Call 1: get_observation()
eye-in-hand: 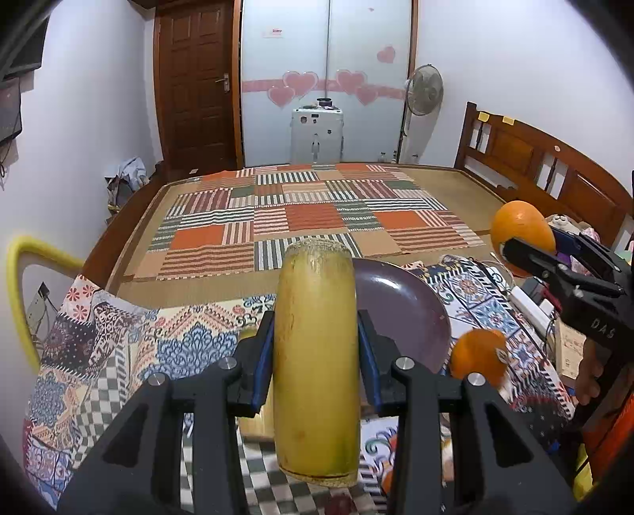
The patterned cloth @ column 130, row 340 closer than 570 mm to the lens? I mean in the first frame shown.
Yes
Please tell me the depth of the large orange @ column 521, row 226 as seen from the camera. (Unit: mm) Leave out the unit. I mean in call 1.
126
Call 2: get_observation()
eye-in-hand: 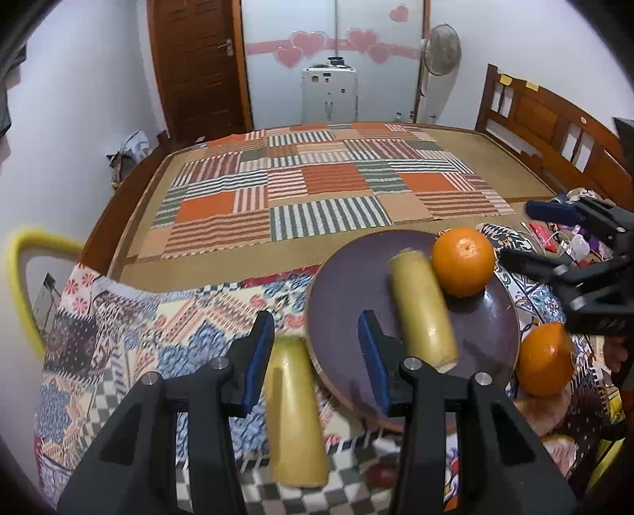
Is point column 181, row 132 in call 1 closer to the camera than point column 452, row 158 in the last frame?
No
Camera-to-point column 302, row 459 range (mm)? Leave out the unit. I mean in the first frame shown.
72
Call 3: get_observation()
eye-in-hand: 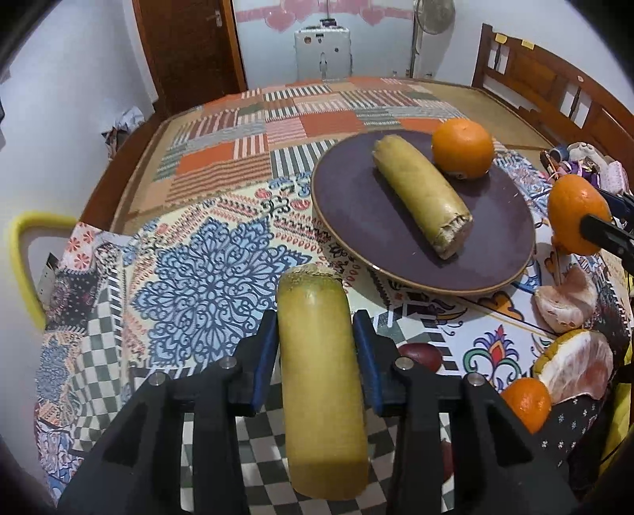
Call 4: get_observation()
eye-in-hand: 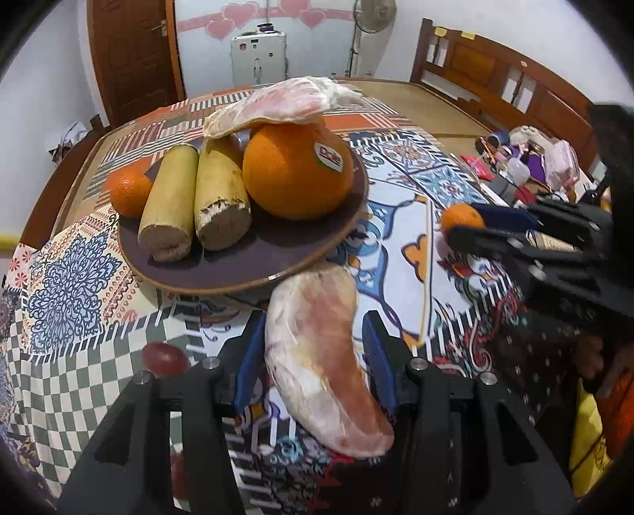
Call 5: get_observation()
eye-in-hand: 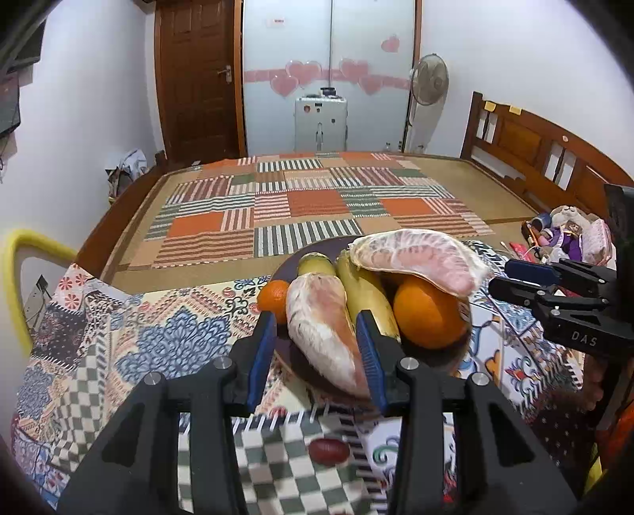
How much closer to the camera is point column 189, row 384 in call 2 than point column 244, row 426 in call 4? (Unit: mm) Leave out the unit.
23
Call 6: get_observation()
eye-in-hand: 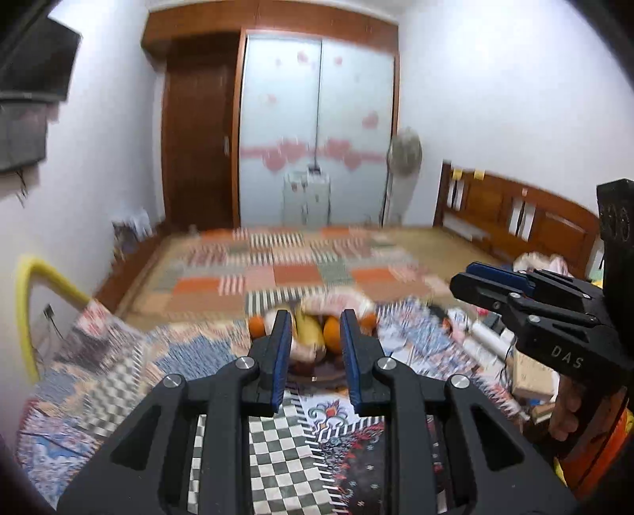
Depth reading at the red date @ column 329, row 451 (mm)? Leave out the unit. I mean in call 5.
120
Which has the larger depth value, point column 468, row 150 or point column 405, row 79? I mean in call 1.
point column 405, row 79
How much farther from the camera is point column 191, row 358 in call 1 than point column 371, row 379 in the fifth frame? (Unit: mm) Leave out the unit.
140
